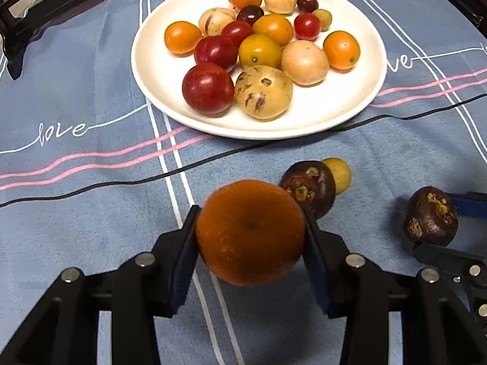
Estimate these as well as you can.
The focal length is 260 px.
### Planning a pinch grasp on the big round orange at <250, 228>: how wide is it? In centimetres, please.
4.2 cm.

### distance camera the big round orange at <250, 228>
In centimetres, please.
8.9 cm.

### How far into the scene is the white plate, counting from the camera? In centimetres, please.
21.8 cm.

